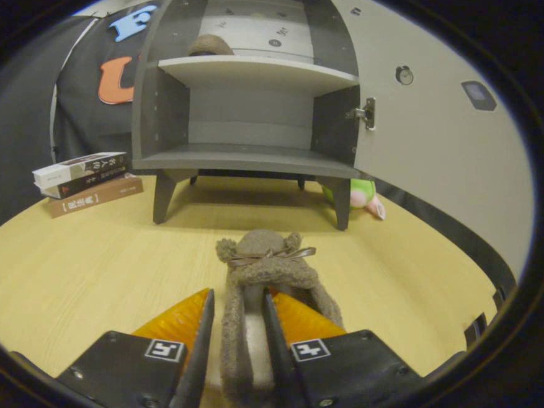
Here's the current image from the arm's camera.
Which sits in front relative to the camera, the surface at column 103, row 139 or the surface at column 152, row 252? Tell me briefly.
The surface at column 152, row 252 is closest.
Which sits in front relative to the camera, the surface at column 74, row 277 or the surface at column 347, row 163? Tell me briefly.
The surface at column 74, row 277 is closest.
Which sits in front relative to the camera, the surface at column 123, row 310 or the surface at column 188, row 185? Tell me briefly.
The surface at column 123, row 310 is closest.
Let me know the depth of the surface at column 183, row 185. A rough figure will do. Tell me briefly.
Its depth is about 9 inches.
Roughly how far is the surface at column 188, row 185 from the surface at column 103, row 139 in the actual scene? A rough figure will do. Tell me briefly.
It comes to 9 inches.
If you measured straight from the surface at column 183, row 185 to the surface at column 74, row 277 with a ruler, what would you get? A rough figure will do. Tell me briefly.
approx 7 inches
